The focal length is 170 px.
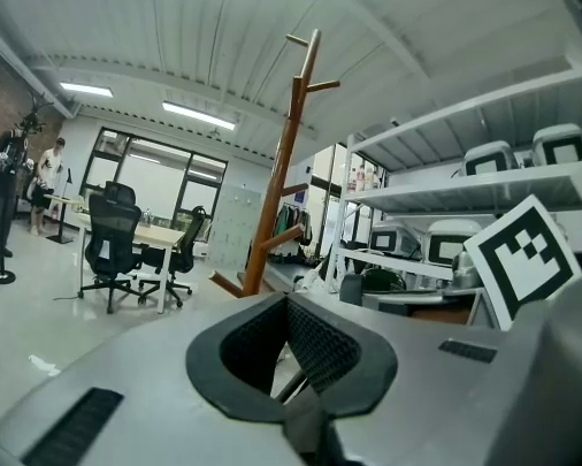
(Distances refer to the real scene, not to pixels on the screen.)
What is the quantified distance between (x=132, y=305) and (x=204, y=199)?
3.021 metres

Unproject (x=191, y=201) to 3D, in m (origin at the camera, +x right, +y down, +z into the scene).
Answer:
(-2.405, -0.711, 3.765)

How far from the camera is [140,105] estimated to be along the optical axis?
7.319 feet

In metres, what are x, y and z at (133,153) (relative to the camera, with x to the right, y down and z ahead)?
(-3.832, -1.833, 3.011)

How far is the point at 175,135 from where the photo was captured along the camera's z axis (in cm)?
320.0

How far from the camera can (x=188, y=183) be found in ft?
12.073

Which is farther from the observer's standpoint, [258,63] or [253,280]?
[258,63]

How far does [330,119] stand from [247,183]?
248.3 centimetres

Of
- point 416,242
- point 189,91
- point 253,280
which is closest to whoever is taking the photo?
point 253,280

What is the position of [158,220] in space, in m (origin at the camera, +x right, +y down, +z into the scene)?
(-3.184, -0.229, 3.518)

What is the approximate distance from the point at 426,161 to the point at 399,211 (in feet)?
1.603

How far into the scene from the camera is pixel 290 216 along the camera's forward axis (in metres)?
4.218

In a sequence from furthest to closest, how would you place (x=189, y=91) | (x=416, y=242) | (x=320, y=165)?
(x=320, y=165), (x=189, y=91), (x=416, y=242)

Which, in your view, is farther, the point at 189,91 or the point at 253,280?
the point at 189,91

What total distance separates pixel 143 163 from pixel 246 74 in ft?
11.229

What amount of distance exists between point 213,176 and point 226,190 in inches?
31.05

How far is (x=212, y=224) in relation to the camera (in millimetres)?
3524

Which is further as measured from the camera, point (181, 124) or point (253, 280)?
point (181, 124)

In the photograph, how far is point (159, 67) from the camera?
4.474ft

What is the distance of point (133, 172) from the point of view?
3.089m

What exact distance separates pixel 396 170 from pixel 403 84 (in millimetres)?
1080

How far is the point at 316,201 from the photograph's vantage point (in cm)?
521.7

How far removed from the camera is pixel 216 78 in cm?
169.7
